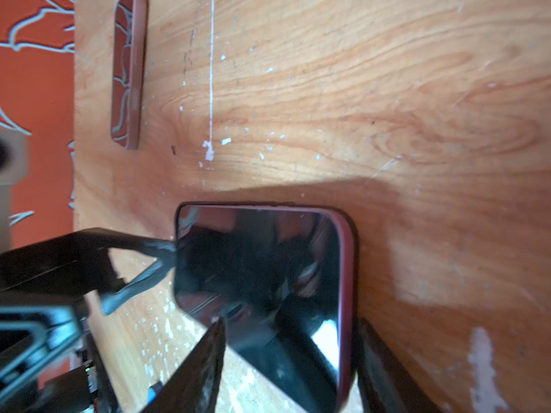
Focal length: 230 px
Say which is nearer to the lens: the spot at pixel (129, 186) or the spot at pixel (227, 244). The spot at pixel (227, 244)
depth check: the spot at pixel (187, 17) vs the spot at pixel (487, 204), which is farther The spot at pixel (187, 17)
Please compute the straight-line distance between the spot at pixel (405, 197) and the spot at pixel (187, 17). 20.8 centimetres
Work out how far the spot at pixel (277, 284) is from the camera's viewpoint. 9.9 centimetres
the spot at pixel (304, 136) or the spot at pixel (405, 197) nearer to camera The spot at pixel (405, 197)
